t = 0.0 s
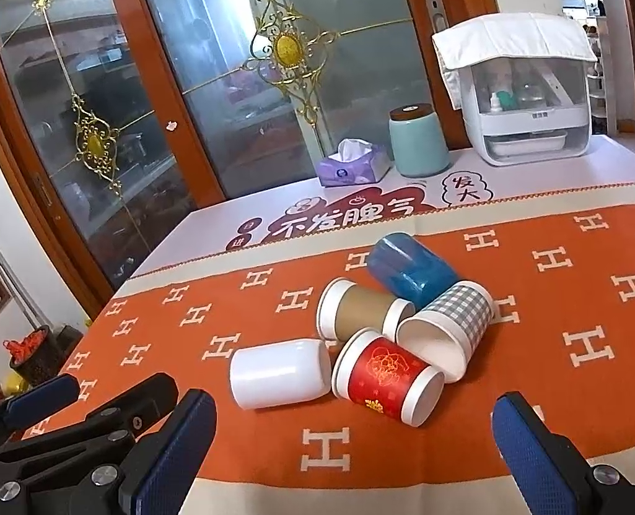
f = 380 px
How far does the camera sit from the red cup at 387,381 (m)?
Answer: 0.305 m
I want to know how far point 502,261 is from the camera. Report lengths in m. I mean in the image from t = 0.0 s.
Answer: 0.473 m
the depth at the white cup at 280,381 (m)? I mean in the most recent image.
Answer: 0.361 m
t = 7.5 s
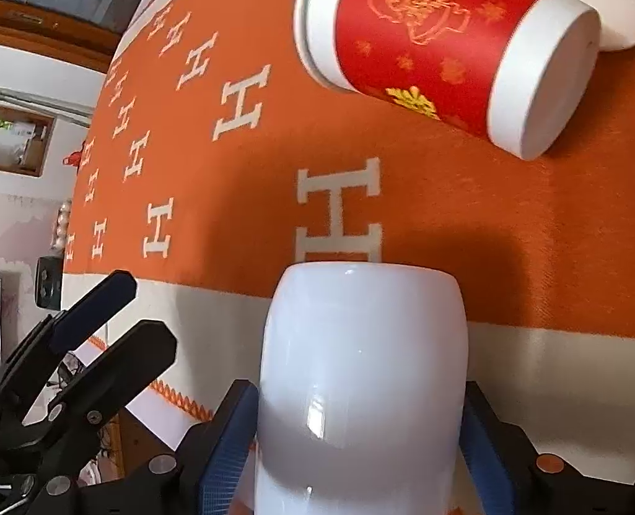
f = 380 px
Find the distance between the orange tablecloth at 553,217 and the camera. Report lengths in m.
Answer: 0.110 m
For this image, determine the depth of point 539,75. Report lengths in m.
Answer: 0.071 m
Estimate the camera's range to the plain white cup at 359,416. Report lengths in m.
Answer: 0.083 m
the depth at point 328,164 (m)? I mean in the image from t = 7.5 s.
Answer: 0.179 m
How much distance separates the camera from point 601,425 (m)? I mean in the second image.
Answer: 0.088 m
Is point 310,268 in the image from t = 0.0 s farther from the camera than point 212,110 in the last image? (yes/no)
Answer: yes
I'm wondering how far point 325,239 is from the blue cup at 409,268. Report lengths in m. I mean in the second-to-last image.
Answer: 0.274 m
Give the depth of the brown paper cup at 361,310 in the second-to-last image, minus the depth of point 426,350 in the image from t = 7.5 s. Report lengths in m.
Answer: 0.307 m
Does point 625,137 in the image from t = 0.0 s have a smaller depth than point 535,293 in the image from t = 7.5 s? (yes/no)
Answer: no
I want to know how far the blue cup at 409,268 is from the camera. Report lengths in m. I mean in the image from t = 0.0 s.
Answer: 0.429 m
